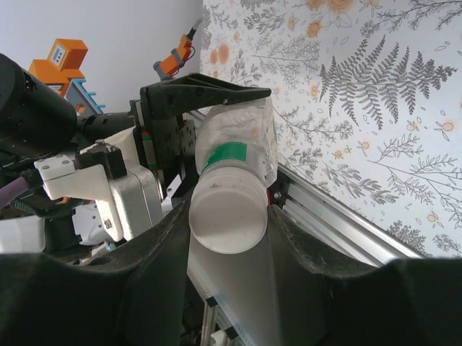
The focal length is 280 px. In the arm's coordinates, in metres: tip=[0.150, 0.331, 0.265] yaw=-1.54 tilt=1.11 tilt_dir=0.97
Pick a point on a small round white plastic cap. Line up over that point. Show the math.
Small round white plastic cap: pixel (228, 214)
Going straight down, the gripper lands at: (229, 208)
Offset right in the image: about 0.010 m
Offset up in the image: about 0.003 m
Image right, in the arm's axes = (cos(yaw), sin(yaw)) = (cos(-1.54), sin(-1.54)) = (0.031, -1.000)
Image up, in the arm's axes = (-sin(yaw), cos(yaw)) = (1.000, 0.031)
Move = offset right * image right + offset up * image up = 0.010 * (0.031, -1.000) + 0.003 * (1.000, 0.031) = (0.003, -0.010) m
New position = tip + move = (0.150, 0.331) + (0.003, -0.010) = (0.153, 0.321) m
Length of the move = sqrt(0.003^2 + (-0.010)^2) = 0.010 m
Lined up before the move (within 0.02 m)? 0.010 < 0.02, so yes
